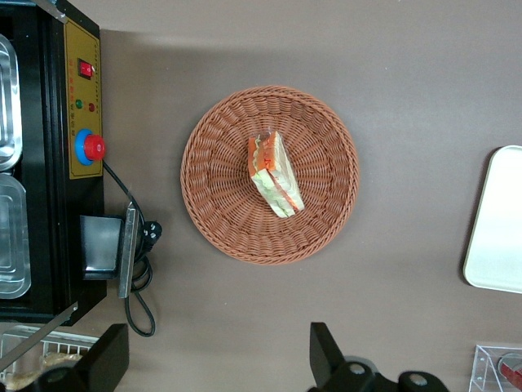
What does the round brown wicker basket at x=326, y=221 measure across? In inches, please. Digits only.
11.5
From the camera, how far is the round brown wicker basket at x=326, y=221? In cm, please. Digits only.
54.5
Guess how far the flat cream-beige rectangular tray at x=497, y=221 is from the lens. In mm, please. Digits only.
575
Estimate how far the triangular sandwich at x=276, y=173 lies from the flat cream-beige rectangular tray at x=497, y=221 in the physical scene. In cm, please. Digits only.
43.7
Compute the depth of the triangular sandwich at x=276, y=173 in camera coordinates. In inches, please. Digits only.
17.6
